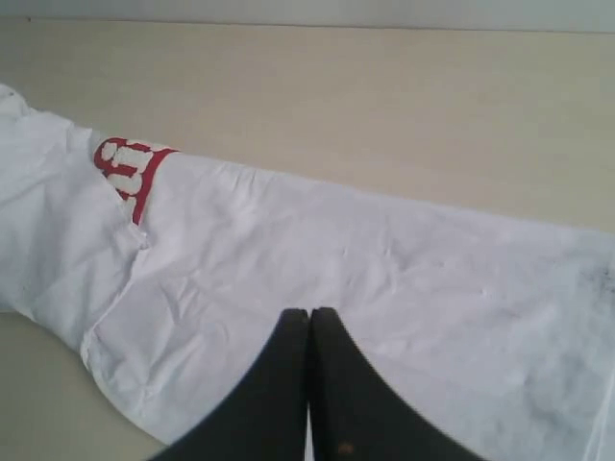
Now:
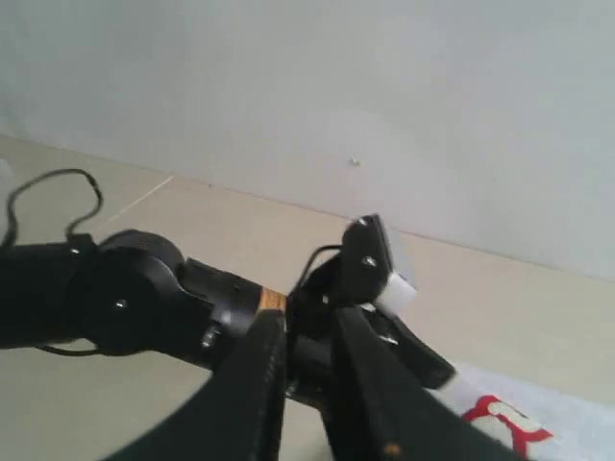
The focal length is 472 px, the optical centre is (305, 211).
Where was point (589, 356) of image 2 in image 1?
[531, 145]
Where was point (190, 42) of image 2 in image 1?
out of view
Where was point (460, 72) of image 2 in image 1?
out of view
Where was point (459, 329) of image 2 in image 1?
[358, 146]
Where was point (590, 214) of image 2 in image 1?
out of view
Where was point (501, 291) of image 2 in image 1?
[413, 78]
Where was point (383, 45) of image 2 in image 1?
out of view
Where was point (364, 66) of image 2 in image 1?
out of view
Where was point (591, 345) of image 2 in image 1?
[534, 127]
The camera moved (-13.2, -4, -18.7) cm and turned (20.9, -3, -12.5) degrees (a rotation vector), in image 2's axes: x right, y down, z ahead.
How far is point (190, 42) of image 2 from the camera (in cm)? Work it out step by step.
In image 1: out of view, so can't triangulate
Estimated depth ≈ 79.3 cm
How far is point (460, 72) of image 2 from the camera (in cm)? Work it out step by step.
In image 1: out of view, so can't triangulate
Estimated depth ≈ 56.7 cm
